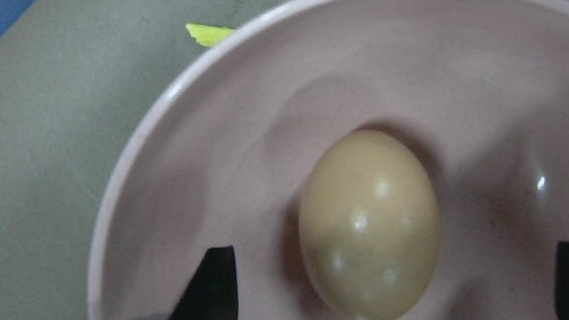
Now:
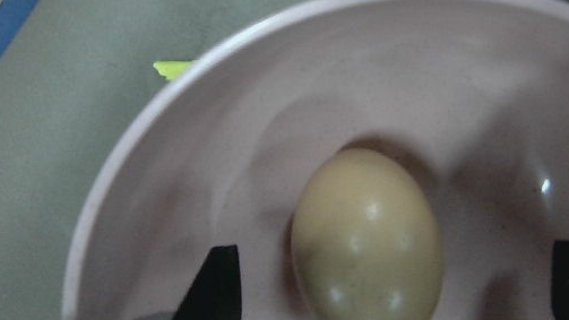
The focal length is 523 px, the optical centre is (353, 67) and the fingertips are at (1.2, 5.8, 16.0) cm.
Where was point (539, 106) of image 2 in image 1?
[547, 109]
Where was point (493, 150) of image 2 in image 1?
[497, 149]
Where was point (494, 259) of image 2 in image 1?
[480, 253]
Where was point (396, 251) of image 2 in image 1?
[400, 229]
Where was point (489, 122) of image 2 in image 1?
[497, 121]
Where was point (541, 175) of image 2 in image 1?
[537, 177]
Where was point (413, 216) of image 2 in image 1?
[419, 198]
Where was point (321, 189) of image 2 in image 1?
[335, 163]
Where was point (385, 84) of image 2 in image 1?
[404, 73]
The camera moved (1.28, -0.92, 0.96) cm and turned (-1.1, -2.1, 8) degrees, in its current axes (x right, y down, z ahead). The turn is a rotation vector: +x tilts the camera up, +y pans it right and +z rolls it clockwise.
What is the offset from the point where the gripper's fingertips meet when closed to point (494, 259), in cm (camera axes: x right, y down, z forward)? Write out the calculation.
In image 1: (480, 253)
Lens distortion: small
With the camera's turn undone = (480, 253) rotated by (1.1, 2.1, -8) degrees = (524, 223)
Disparity in y = 223 − 259 = -36 px
Pixels from centre = 223 − 67 = 156 px
Depth = (focal length × move down − pixels from centre × move ahead) ÷ disparity = (523 × (-0.92) − 156 × 0.96) ÷ (-36) = (-481.16 − 149.76) ÷ (-36) = -630.92 ÷ (-36) = 17.5 cm
Right of the camera = (x − centre x) × depth ÷ focal length = (494 − 353) × 17.5 ÷ 523 = 4.7 cm
Down from the camera = (y − centre y) × depth ÷ focal length = (259 − 67) × 17.5 ÷ 523 = 6.4 cm
From the fingertips = (right, down, depth) − fingertips = (4.7, 6.4, 17.5) − (1.2, 5.8, 16.0) = (3.5, 0.6, 1.5) cm
Is that point where the fingertips would close? maybe
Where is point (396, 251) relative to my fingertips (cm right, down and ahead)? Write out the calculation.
In image 1: (400, 229)
Lens distortion: small
With the camera's turn undone = (400, 229) rotated by (1.1, 2.1, -8) degrees = (440, 209)
Disparity in x = 440 − 396 = 44 px
Pixels from centre = 440 − 353 = 87 px
Depth = (focal length × move right − pixels from centre × move ahead) ÷ disparity = (523 × 1.28 − 87 × 0.96) ÷ 44 = (669.44 − 83.52) ÷ 44 = 585.92 ÷ 44 = 13.3 cm
Right of the camera = (x − centre x) × depth ÷ focal length = (396 − 353) × 13.3 ÷ 523 = 1.1 cm
Down from the camera = (y − centre y) × depth ÷ focal length = (251 − 67) × 13.3 ÷ 523 = 4.7 cm
From the fingertips = (right, down, depth) − fingertips = (1.1, 4.7, 13.3) − (1.2, 5.8, 16.0) = (-0.1, -1.1, -2.7) cm
Is that point where the fingertips would close? maybe
